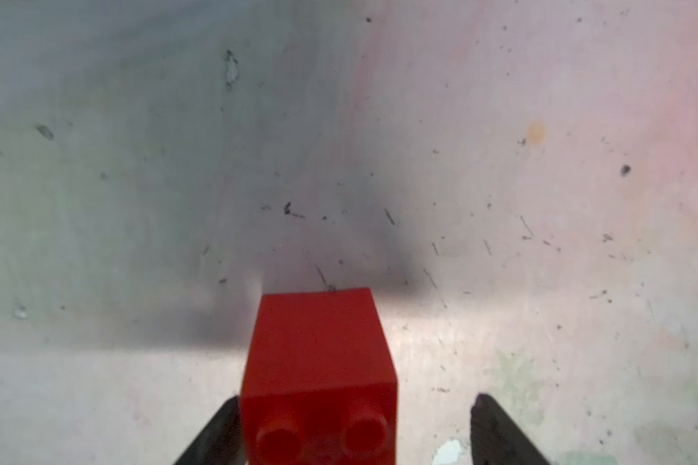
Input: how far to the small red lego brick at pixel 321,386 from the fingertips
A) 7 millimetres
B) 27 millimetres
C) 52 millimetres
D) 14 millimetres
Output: B
